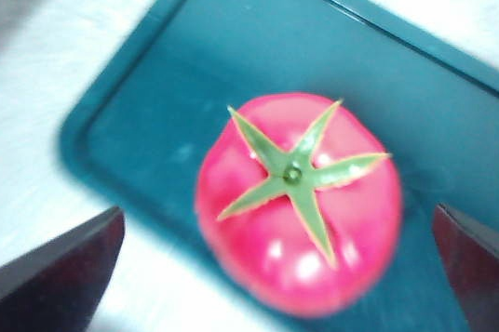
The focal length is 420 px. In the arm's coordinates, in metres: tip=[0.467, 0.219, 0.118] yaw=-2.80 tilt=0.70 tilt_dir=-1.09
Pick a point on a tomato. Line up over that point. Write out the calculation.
Tomato: pixel (299, 200)
Spot straight below the gripper: (285, 221)
Error right in the image ≈ 0.005 m
Error up in the image ≈ 0.006 m
Image right, in the arm's axes = (cos(yaw), sin(yaw)) = (cos(-2.80), sin(-2.80)) = (-0.942, -0.335)
Image up, in the arm's axes = (-sin(yaw), cos(yaw)) = (0.335, -0.942)
Move = error right · image right + error up · image up = 0.005 · (-0.942, -0.335) + 0.006 · (0.335, -0.942) = (-0.003, -0.007) m
Goal = tip + move = (0.467, 0.219) + (-0.003, -0.007) = (0.464, 0.212) m
Length of the move = √((-0.003)² + (-0.007)²) = 0.008 m
Lined up already (within 0.02 m)? 0.008 < 0.02, so yes
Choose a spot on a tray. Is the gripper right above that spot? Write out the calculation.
Tray: pixel (477, 141)
Spot straight below the gripper: (285, 221)
Error right in the image ≈ 0.088 m
Error up in the image ≈ 0.043 m
Image right, in the arm's axes = (cos(yaw), sin(yaw)) = (cos(-2.80), sin(-2.80)) = (-0.942, -0.335)
Image up, in the arm's axes = (-sin(yaw), cos(yaw)) = (0.335, -0.942)
Move = error right · image right + error up · image up = 0.088 · (-0.942, -0.335) + 0.043 · (0.335, -0.942) = (-0.068, -0.070) m
Goal = tip + move = (0.467, 0.219) + (-0.068, -0.070) = (0.399, 0.149) m
Length of the move = √((-0.068)² + (-0.070)²) = 0.098 m
Lined up (within 0.02 m)? 0.098 ≥ 0.02, so no
